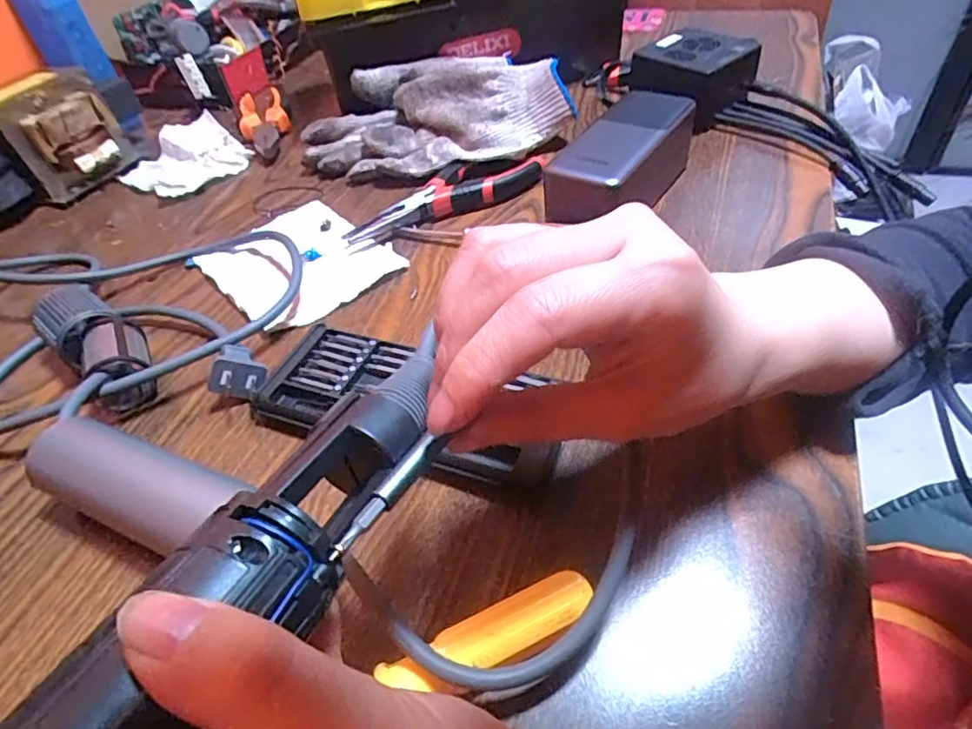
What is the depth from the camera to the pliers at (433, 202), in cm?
42.6
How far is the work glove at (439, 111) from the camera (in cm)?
47.7
